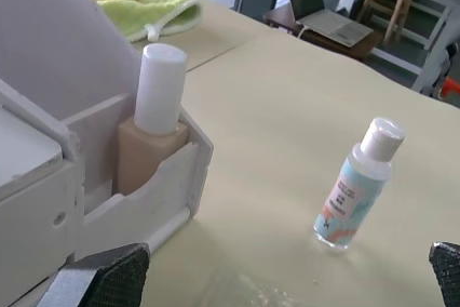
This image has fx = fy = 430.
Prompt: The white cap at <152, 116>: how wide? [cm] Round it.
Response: I'd put it at 2 cm.

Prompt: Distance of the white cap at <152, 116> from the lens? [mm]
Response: It's about 238 mm away.

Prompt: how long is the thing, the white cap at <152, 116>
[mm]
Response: 48 mm.

